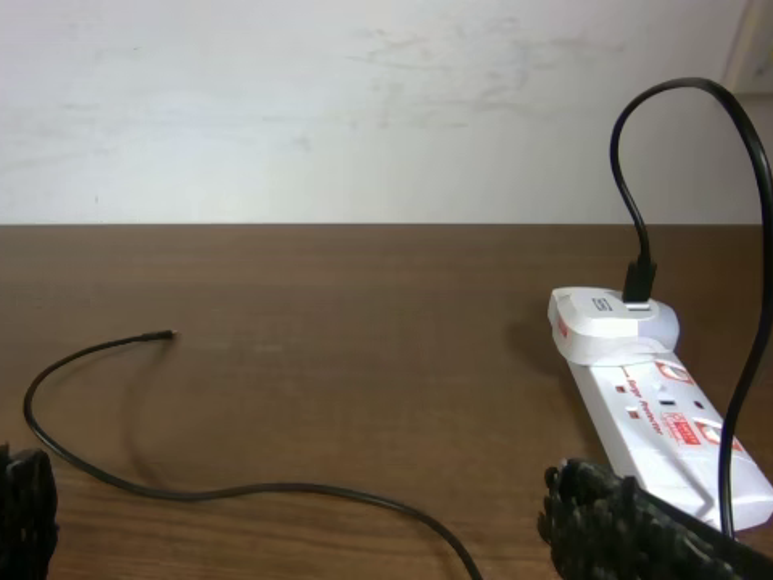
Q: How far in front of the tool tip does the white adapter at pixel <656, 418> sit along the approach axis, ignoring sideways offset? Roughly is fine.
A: Approx. 7 inches
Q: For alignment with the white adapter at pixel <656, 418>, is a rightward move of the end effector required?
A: Yes
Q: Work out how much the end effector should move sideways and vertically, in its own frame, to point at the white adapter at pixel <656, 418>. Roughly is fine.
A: 8 inches to the right, then 5 inches down
